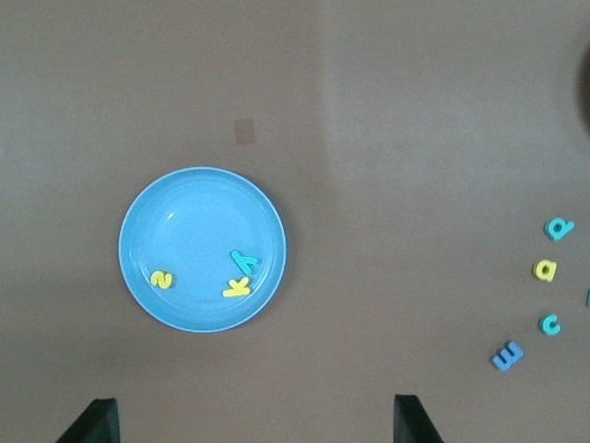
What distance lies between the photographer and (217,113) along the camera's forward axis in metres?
0.568

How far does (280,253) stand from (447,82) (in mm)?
298

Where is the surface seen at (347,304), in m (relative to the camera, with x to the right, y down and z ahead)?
(0.066, 0.105, 0.590)

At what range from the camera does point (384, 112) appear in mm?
580

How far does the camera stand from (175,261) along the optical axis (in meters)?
0.570

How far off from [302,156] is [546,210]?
0.320m

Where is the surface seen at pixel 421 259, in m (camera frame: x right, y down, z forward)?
(0.160, 0.049, 0.592)

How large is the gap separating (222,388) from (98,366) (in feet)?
0.517

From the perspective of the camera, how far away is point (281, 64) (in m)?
0.570

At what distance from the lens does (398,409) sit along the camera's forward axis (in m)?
0.141

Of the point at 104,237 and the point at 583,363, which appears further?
the point at 583,363

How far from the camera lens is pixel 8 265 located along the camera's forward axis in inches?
22.17

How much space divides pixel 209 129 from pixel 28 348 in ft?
1.167

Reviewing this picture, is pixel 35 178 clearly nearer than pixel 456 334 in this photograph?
Yes

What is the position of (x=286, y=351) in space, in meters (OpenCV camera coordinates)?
(-0.012, 0.165, 0.588)

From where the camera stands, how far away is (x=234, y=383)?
587 millimetres

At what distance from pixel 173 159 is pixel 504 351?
48.6 centimetres

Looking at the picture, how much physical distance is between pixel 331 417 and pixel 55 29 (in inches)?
23.19

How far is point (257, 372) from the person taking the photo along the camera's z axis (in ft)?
1.928

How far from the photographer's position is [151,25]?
1.831 feet
